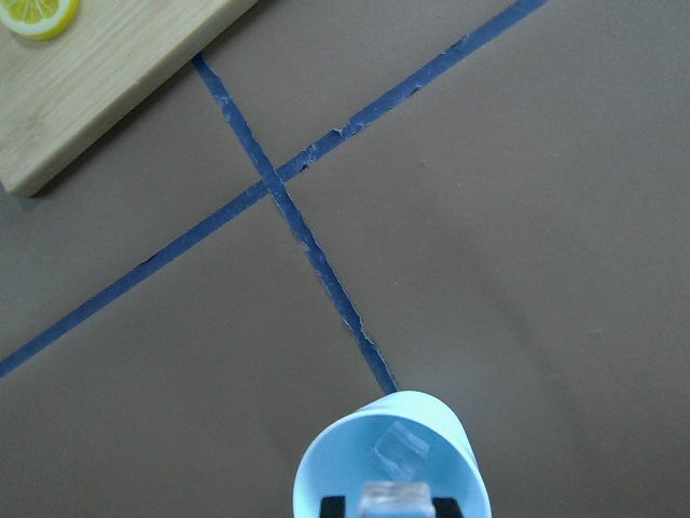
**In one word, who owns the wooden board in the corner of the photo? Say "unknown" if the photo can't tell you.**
Unknown

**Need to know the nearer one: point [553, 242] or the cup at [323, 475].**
cup at [323, 475]

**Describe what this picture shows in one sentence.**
A gripper is positioned over a light blue cup on a grey-brown surface marked with crossing strips of blue tape, with part of a wooden board and a lemon slice in the upper left corner.

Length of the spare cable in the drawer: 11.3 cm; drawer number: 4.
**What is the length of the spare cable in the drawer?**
11.3 cm

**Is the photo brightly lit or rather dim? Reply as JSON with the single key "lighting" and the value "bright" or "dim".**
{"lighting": "dim"}

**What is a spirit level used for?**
A spirit level is used to check whether a surface is perfectly horizontal or vertical.

